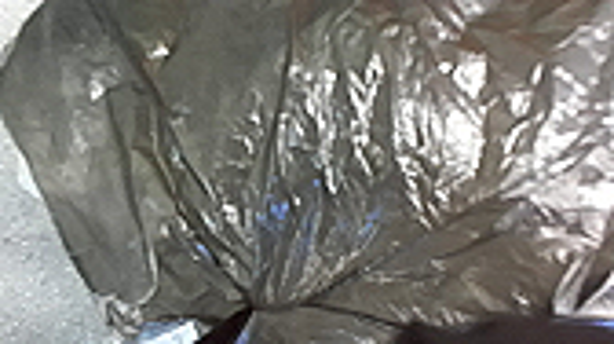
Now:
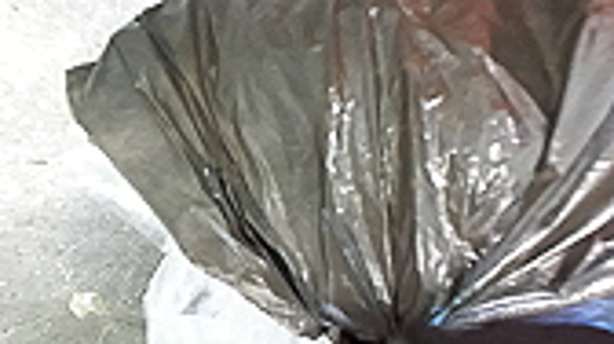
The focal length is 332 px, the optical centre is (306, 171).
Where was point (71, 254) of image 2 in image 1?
out of view
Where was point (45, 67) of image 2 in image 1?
out of view
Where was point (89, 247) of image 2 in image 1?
out of view
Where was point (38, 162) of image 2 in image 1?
out of view
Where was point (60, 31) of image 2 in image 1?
out of view
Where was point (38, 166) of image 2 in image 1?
out of view
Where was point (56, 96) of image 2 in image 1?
out of view
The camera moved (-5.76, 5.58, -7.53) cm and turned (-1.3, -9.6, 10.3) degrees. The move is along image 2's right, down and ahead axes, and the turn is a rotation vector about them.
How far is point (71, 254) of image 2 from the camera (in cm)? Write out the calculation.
Match in image 1: out of view, so can't triangulate
Estimated depth ≈ 23.6 cm
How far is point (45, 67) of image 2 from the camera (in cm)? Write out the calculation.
Match in image 1: out of view, so can't triangulate
Estimated depth ≈ 20.7 cm
